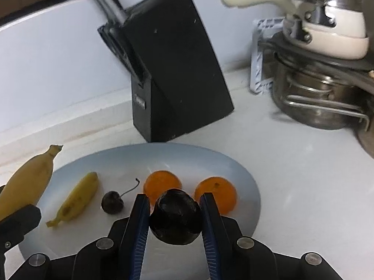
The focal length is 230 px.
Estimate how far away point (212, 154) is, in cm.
31.1
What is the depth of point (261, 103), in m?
0.45
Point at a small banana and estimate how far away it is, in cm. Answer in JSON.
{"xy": [76, 200], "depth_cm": 26.1}
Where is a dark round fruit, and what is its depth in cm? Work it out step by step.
Pixel: (175, 220)
Opposite edges: (154, 204), (199, 235)
Span in the image = sqrt((199 - 154)^2 + (235 - 204)^2) = 55 px
Actual span: about 2.7 cm
Depth = focal length * actual span / span in the image = 230 * 2.7 / 55 = 11.3 cm
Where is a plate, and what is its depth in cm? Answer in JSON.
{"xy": [245, 199], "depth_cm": 25.3}
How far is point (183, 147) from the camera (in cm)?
32.8
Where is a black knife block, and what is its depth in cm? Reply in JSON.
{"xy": [175, 63], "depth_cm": 30.8}
